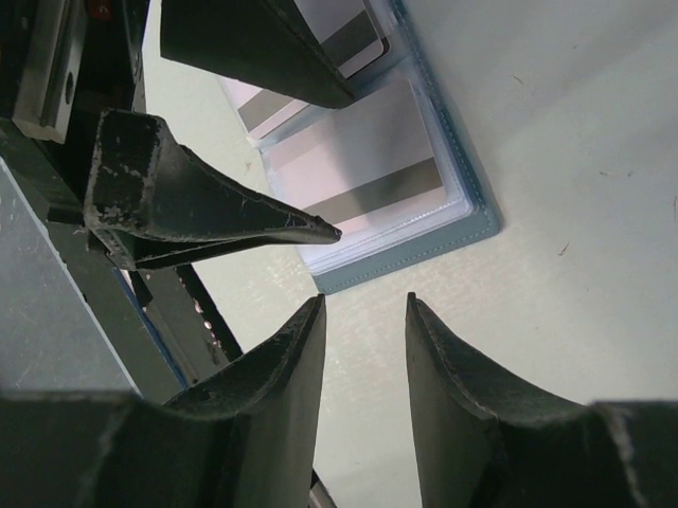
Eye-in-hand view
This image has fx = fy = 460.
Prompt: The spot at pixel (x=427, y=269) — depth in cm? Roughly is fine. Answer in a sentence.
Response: Looking through the camera, the spot at pixel (x=427, y=269) is about 22 cm away.

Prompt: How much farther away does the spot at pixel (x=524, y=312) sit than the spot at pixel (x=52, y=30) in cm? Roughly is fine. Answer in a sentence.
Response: Seen from the camera, the spot at pixel (x=524, y=312) lies further off than the spot at pixel (x=52, y=30) by about 11 cm.

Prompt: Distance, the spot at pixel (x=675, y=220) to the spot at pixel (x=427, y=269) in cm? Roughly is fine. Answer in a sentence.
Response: The segment joining the spot at pixel (x=675, y=220) and the spot at pixel (x=427, y=269) has a length of 10 cm.

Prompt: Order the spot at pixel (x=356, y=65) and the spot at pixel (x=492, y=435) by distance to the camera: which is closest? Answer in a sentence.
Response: Out of the spot at pixel (x=356, y=65) and the spot at pixel (x=492, y=435), closest to the camera is the spot at pixel (x=492, y=435).

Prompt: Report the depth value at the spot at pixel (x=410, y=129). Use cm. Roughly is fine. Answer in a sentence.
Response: From where the picture was taken, the spot at pixel (x=410, y=129) is about 20 cm away.

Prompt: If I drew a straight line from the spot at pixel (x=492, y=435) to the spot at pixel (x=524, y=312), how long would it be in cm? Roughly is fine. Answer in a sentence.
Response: The distance of the spot at pixel (x=492, y=435) from the spot at pixel (x=524, y=312) is about 16 cm.

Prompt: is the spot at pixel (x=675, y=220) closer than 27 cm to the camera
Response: yes

